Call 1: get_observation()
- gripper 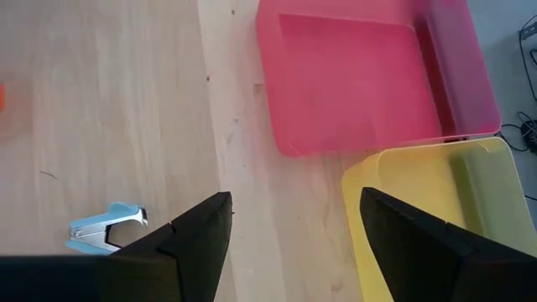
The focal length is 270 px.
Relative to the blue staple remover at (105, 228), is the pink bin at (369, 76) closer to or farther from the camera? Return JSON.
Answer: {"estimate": "farther"}
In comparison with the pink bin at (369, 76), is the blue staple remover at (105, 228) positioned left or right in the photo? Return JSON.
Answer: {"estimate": "left"}
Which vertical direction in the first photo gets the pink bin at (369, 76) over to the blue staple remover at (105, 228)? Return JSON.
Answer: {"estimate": "down"}
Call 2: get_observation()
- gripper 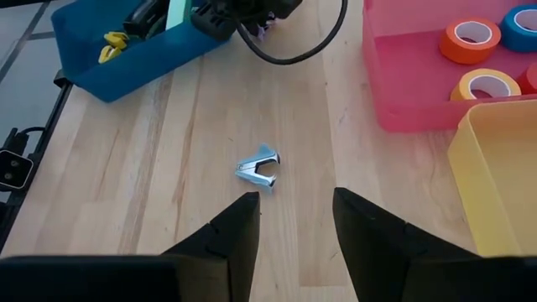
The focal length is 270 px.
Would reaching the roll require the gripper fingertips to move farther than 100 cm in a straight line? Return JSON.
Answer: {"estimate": false}
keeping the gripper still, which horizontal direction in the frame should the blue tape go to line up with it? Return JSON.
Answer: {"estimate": "left"}
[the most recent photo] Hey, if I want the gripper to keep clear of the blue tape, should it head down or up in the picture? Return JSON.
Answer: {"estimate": "down"}
